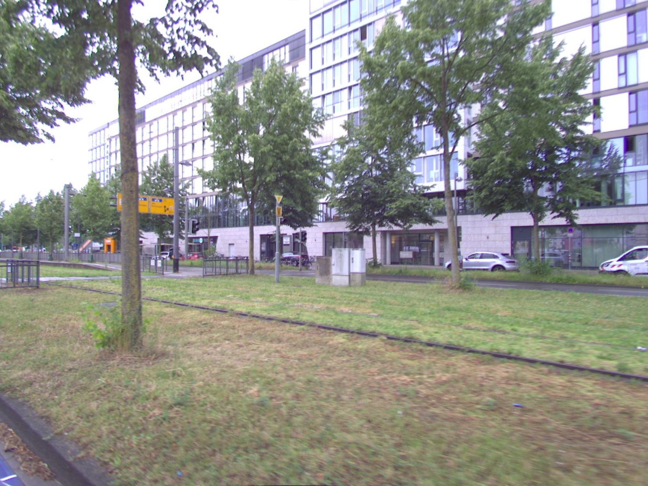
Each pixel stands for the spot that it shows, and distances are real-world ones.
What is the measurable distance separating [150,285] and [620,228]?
3349cm

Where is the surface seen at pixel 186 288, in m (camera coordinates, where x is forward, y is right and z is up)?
(13.80, -4.81, -1.53)

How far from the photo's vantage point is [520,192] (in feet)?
78.7

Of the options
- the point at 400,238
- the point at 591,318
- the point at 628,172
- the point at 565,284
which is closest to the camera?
the point at 591,318

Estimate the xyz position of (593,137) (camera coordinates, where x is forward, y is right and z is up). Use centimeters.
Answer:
(2201, 1394, 532)

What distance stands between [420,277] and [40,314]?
21.4 metres

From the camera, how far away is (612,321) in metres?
7.72

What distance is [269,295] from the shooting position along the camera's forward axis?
12.0 meters

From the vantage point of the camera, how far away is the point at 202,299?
10623mm

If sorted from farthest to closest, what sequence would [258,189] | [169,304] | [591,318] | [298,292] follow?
[258,189] > [298,292] > [169,304] > [591,318]

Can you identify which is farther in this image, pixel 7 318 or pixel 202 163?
pixel 202 163

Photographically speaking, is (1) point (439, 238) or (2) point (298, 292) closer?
(2) point (298, 292)

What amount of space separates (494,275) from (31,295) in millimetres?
21962

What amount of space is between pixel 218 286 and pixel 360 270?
5231 millimetres

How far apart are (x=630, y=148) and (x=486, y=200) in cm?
1874

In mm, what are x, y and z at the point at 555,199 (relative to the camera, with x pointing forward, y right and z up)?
(23493, 12817, 2348)

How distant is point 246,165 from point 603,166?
93.3 feet

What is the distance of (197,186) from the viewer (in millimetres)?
64680

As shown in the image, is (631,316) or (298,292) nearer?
(631,316)

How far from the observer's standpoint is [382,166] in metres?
30.6

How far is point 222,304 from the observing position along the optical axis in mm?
9670

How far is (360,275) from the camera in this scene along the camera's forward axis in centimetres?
1475

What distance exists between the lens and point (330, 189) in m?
20.1
